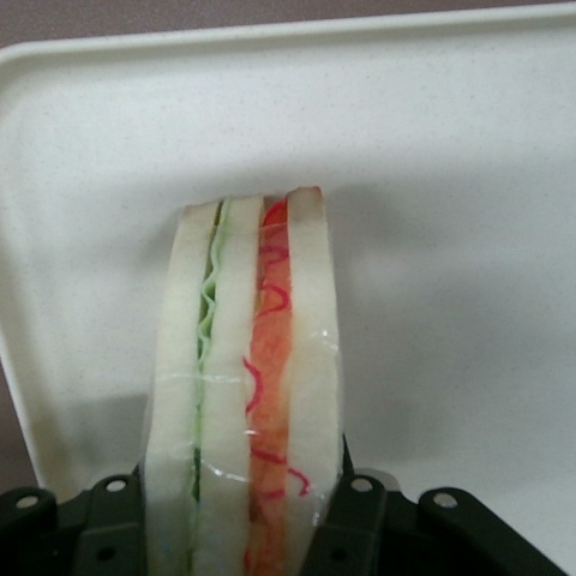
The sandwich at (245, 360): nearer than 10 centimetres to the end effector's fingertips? yes
